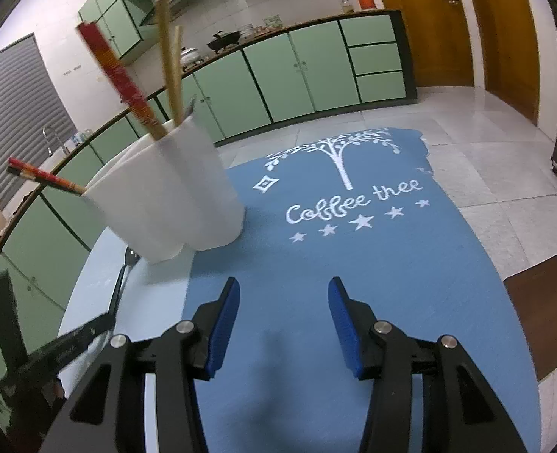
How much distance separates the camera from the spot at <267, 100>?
The spot at <267, 100> appears at a camera distance of 5.4 feet.
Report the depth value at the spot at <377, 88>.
The distance from the camera to the spot at <377, 88> comes out to 4.6 feet.
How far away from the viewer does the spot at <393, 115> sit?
The distance between the lens and the spot at <393, 115> is 4.5 feet.
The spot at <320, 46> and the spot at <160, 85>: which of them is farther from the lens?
Between the spot at <320, 46> and the spot at <160, 85>, the one lying at greater depth is the spot at <160, 85>.
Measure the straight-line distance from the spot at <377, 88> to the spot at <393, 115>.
The Euclidean distance from the spot at <377, 88> to the spot at <393, 115> measures 0.8 feet.
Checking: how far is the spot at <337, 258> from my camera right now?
The distance from the camera to the spot at <337, 258> comes out to 0.6 feet.
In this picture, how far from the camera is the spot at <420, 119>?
The image puts the spot at <420, 119> at a depth of 4.0 feet.
